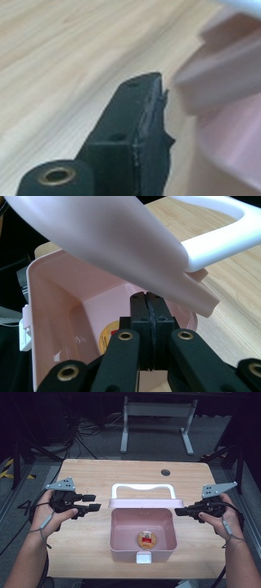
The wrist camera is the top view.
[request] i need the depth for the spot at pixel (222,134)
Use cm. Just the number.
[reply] 35.4
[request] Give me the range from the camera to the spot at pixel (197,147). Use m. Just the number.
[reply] 0.197
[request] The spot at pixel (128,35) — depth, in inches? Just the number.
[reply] 17.1
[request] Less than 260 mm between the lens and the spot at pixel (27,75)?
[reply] No.
